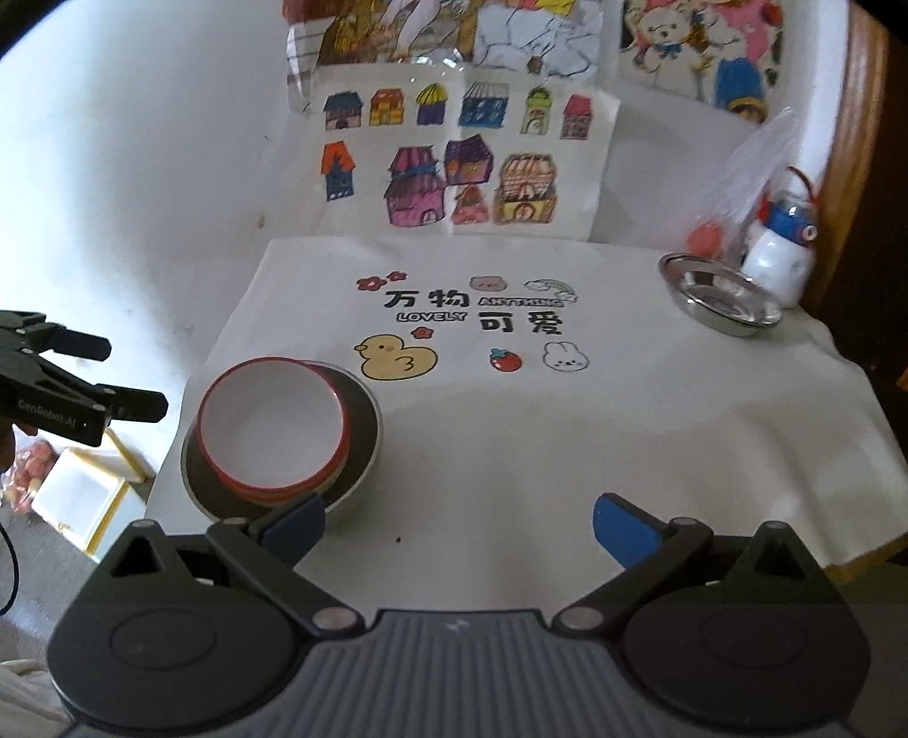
Input: Do you know how wide the yellow duck located at (389, 360) is?
Options: 13.3 cm | 9.2 cm | 6.4 cm
Output: 6.4 cm
Input: whats closer to the camera the white cloth located at (682, 419) or the steel bowl located at (717, 296)
Options: the white cloth | the steel bowl
Output: the white cloth
Input: Looking at this photo, what's the depth of the yellow duck located at (389, 360)?
Options: 35.5 cm | 11.0 cm | 16.2 cm | 24.0 cm
Output: 35.5 cm
